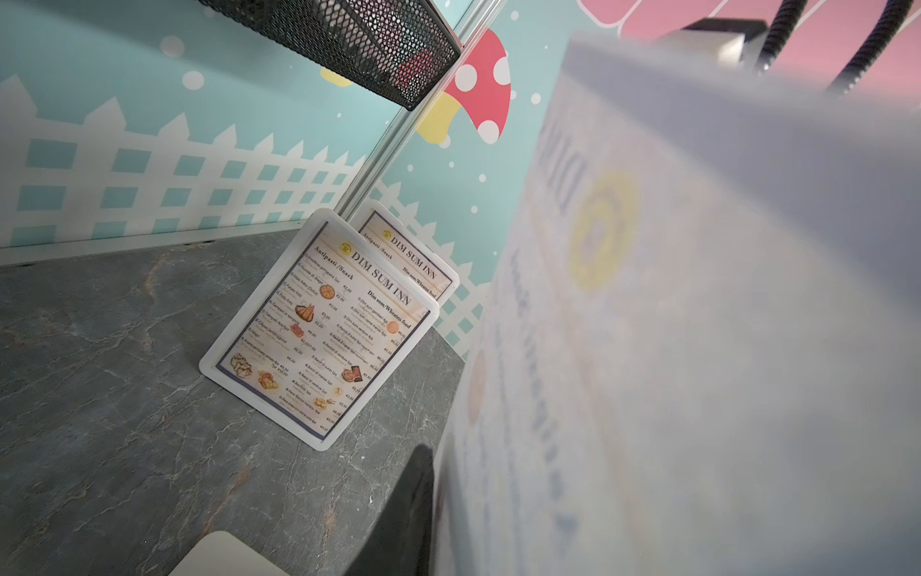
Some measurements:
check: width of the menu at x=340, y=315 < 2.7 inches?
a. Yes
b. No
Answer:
b
